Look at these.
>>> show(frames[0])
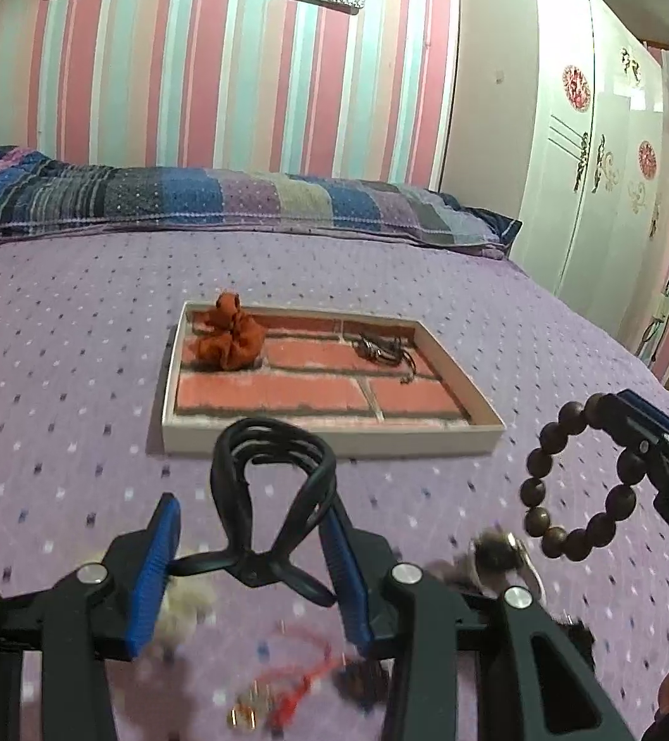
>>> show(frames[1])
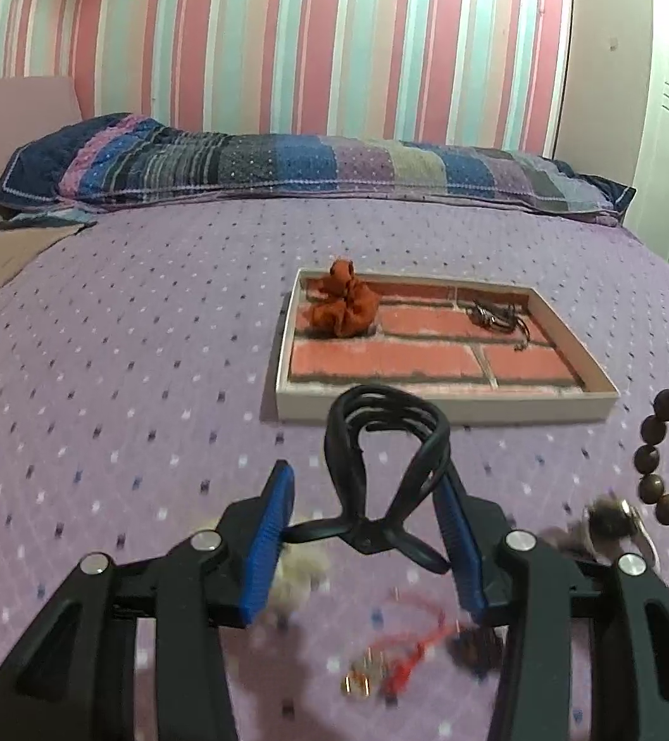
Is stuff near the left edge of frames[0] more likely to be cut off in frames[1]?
no
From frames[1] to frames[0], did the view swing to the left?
no
